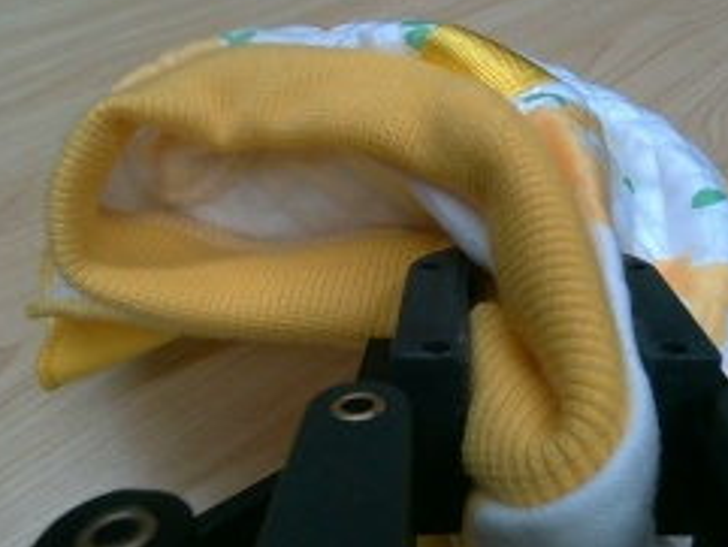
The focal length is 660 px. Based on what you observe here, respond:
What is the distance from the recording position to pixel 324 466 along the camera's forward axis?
64 millimetres

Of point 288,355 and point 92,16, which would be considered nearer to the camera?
point 288,355

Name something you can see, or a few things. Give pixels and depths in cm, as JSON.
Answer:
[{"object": "garment", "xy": [321, 98], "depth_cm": 10.0}]

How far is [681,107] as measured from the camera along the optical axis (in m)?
0.29

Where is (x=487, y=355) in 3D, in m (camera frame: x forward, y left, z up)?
(0.083, -0.016, -0.011)

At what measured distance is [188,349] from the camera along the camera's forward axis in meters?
0.23

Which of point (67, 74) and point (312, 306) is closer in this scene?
point (312, 306)

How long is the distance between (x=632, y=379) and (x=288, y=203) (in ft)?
0.23

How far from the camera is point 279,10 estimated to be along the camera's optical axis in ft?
1.09

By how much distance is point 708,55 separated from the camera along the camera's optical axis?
31.7cm

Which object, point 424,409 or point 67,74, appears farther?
point 67,74

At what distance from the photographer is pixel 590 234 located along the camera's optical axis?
8.4cm

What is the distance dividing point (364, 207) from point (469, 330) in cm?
3.9

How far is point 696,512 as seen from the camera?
0.07m

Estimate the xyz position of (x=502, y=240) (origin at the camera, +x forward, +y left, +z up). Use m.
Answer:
(0.085, -0.018, 0.004)

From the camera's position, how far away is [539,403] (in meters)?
0.08

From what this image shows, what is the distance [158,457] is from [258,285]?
0.362ft

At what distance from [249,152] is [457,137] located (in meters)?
0.04
